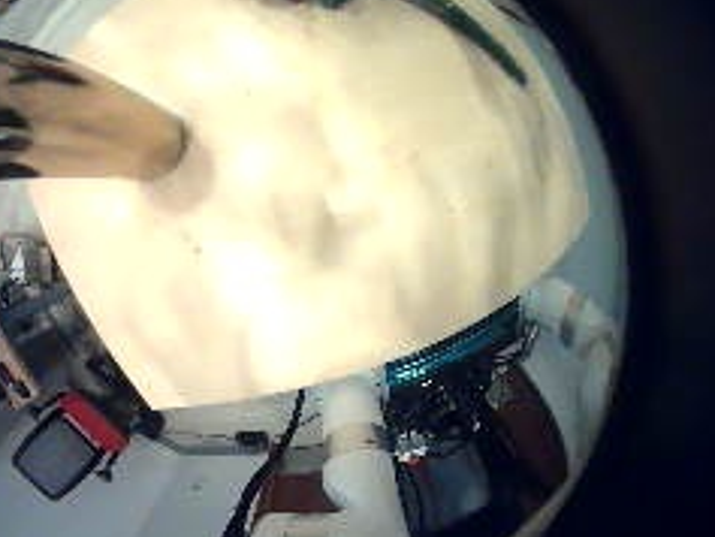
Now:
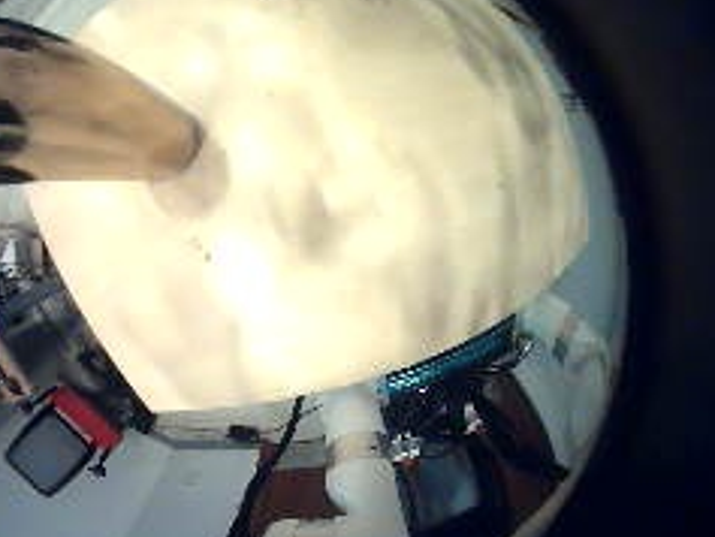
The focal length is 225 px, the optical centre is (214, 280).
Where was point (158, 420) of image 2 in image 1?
[166, 426]
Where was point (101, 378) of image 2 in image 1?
[109, 384]
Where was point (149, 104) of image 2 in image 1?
[138, 108]
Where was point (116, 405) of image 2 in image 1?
[124, 410]
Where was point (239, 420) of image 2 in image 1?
[246, 425]
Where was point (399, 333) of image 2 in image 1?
[397, 320]
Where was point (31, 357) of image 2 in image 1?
[40, 361]
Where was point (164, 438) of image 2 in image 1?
[172, 444]
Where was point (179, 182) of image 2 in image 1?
[170, 181]
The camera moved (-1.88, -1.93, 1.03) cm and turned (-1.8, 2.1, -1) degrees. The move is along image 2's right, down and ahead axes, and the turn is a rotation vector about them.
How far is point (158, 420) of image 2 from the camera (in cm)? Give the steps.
Same point in image 1: (166, 426)
Lens distortion: too large to triangulate
Depth ~ 164.9 cm
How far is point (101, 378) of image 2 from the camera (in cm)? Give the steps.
Same point in image 1: (109, 384)
Lens distortion: too large to triangulate
Depth ~ 154.6 cm
